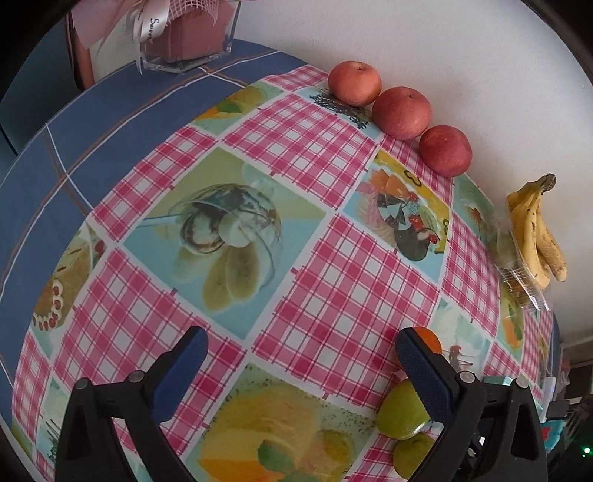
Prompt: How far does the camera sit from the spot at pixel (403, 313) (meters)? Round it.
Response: 0.17 meters

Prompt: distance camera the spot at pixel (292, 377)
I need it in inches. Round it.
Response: 5 inches

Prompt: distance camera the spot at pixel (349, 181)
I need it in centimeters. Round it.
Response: 19 centimeters

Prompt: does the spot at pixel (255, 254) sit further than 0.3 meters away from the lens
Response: no

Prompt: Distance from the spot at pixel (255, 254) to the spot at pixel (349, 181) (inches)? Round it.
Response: 4 inches

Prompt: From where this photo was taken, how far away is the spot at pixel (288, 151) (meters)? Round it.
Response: 0.19 meters

